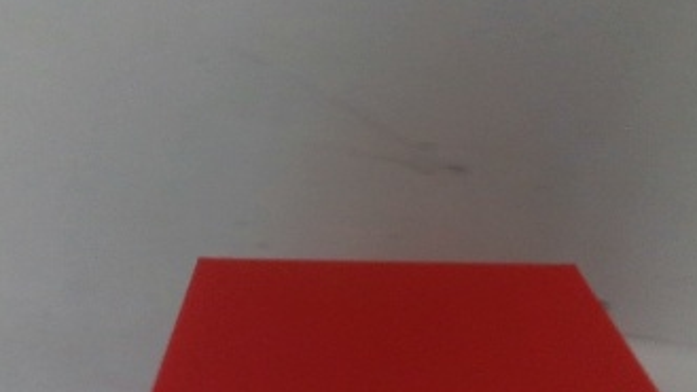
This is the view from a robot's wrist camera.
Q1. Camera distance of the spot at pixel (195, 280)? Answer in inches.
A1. It's roughly 5.0 in from the lens.

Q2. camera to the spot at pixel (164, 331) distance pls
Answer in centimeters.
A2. It's roughly 16.8 cm from the lens.

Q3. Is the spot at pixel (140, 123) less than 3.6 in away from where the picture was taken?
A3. No.

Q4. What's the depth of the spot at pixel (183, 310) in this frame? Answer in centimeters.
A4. I'd estimate 11.8 cm.

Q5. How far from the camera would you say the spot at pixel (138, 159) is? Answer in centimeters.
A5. I'd say 16.0 cm.

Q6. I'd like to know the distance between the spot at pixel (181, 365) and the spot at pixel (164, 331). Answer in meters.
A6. Somewhere around 0.067 m.

